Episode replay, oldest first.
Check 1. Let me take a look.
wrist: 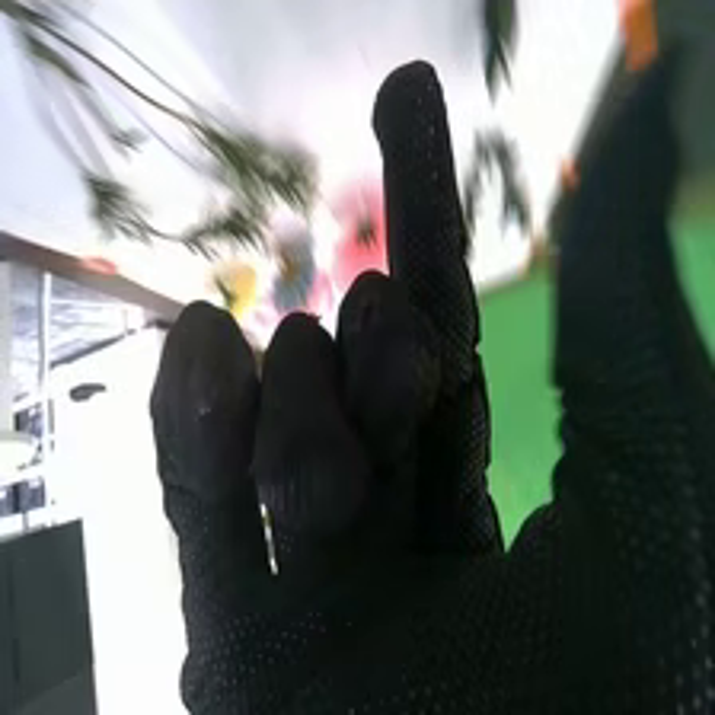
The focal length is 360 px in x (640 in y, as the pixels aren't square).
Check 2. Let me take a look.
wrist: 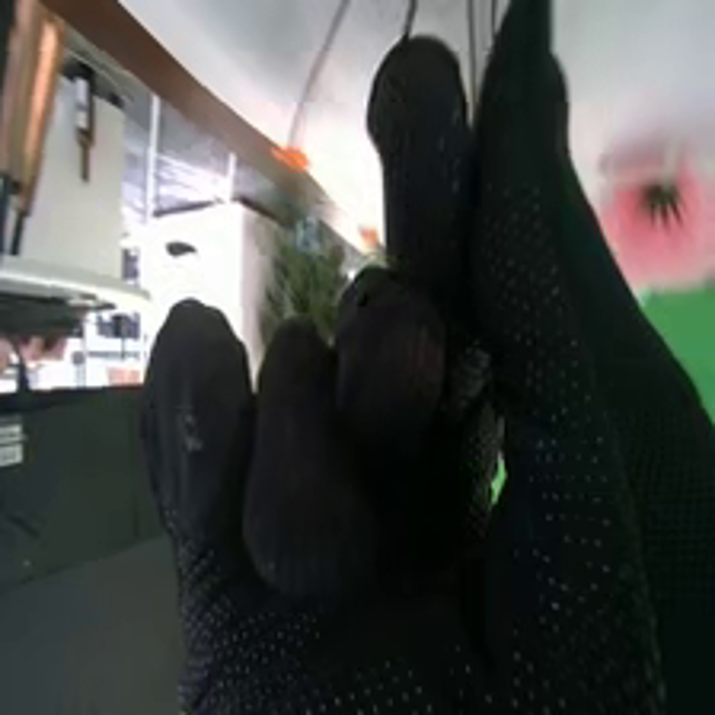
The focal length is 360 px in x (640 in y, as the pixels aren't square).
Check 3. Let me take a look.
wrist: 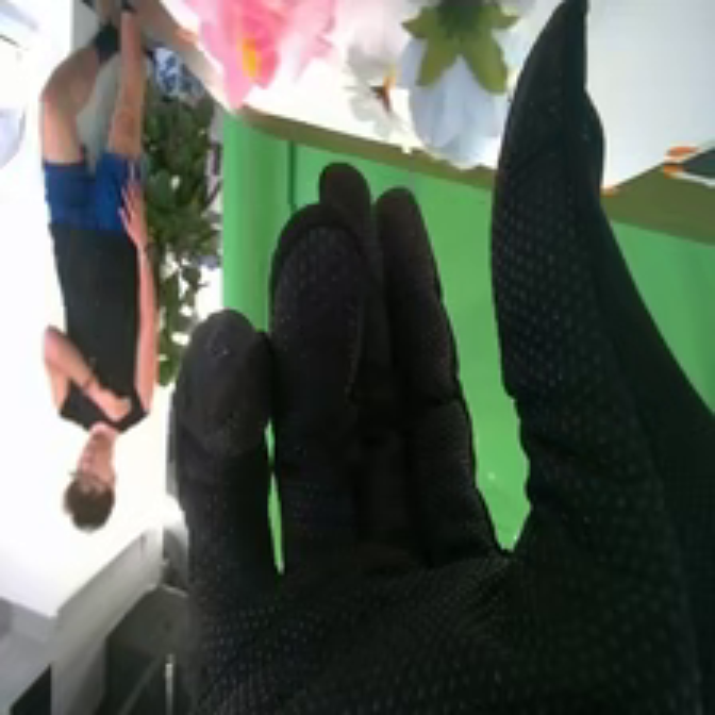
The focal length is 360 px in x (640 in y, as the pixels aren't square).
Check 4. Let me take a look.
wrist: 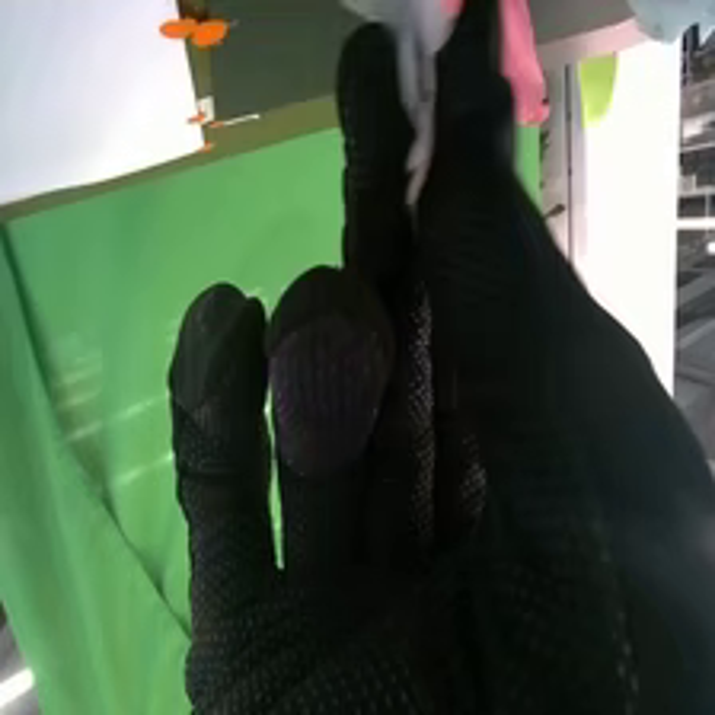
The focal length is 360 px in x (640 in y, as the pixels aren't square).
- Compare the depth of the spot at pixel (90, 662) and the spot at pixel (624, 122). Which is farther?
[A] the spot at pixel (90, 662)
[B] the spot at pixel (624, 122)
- B
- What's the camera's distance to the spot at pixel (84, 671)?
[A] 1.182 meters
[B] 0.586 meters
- A
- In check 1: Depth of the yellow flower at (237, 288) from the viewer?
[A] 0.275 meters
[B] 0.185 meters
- A
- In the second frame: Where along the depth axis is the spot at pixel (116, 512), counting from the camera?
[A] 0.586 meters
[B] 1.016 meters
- A
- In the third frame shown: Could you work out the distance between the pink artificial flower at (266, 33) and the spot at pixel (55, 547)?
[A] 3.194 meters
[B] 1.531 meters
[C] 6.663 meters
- A
